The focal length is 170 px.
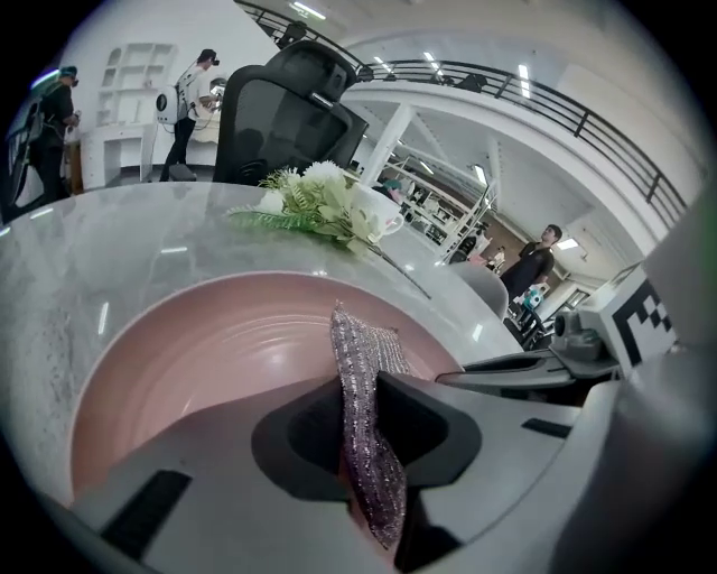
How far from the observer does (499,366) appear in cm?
12.7

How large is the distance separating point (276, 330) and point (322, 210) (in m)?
0.187

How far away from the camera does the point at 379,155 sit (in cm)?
250.9

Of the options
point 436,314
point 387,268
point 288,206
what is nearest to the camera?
point 288,206

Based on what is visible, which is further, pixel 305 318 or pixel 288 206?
pixel 288 206

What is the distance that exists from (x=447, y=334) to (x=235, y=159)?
73.1 centimetres

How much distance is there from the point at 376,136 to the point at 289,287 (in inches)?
204.82

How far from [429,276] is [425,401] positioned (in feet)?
1.090

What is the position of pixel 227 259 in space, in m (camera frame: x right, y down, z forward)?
(-0.135, -0.030, 0.144)

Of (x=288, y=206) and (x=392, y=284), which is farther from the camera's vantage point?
(x=392, y=284)

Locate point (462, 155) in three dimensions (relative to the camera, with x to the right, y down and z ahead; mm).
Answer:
(2217, -2957, 2822)

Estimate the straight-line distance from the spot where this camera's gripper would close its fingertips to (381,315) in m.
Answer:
0.052

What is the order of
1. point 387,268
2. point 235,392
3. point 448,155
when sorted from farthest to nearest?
1. point 448,155
2. point 387,268
3. point 235,392

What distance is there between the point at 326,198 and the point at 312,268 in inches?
4.57

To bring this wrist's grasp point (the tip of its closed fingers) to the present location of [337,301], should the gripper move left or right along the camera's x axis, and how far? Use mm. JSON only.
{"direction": "left", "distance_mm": 28}

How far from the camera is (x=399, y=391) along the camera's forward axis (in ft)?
0.255

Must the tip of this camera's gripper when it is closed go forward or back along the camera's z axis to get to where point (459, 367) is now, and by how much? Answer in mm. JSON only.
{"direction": "forward", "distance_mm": 21}

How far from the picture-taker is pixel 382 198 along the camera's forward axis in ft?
0.996

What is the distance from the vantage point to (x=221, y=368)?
0.079 meters

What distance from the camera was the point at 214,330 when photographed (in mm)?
83

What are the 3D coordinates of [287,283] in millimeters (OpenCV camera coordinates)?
(-55, -4, 119)

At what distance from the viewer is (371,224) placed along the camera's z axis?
10.02 inches

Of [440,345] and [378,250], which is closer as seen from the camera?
[440,345]

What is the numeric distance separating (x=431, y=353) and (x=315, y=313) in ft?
0.357

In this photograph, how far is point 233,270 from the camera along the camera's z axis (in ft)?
0.456

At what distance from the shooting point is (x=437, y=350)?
5.57 inches

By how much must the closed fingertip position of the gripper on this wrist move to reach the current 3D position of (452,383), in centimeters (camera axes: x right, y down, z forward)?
(6.3, 2.1, 0.3)
